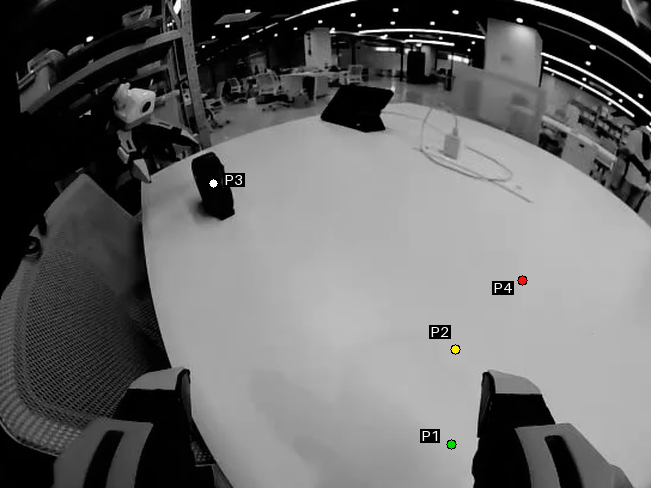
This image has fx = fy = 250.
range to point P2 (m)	0.188
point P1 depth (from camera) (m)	0.127
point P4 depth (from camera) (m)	0.234
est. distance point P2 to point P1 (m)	0.086
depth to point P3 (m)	0.337
